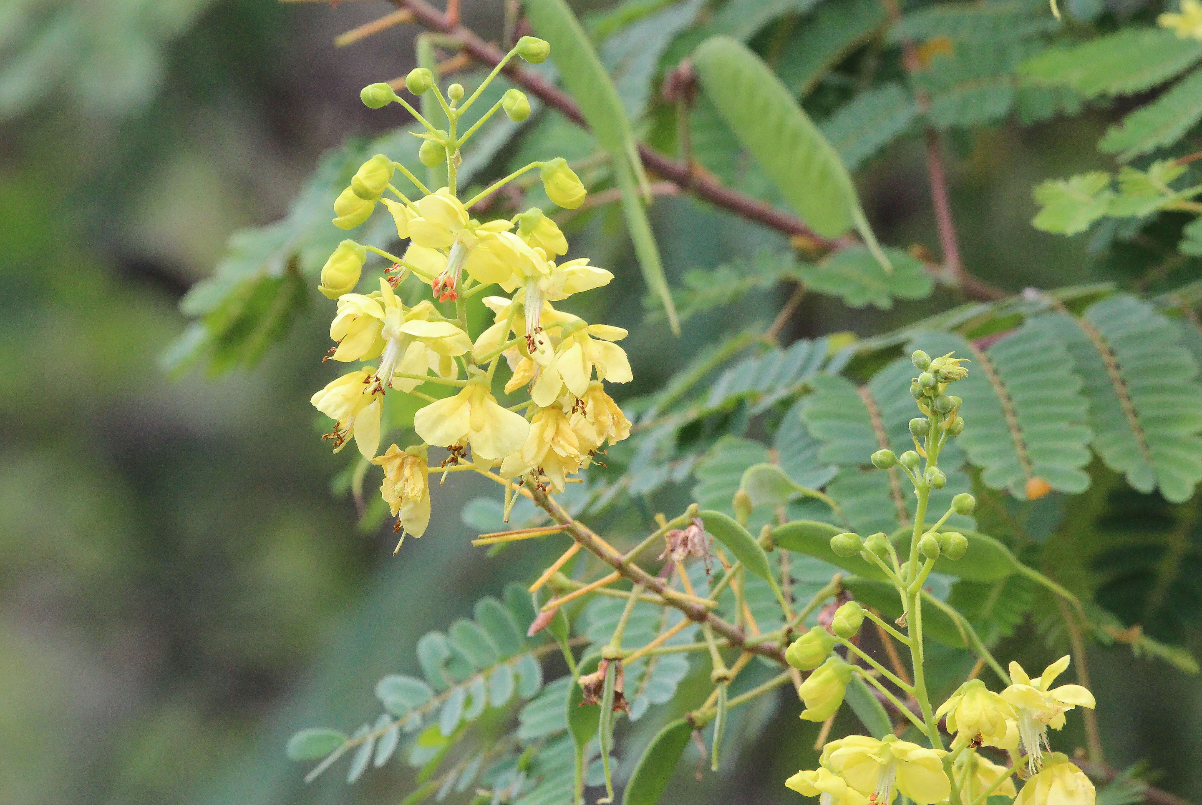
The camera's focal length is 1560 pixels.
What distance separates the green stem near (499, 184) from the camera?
36.7 cm
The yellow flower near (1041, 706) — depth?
34.8 cm
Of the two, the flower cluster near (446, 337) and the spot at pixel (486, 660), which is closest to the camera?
The flower cluster near (446, 337)
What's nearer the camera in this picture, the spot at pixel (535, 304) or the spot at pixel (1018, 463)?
The spot at pixel (535, 304)
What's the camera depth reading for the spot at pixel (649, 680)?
49.5 cm
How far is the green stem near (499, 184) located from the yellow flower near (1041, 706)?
17.2 cm
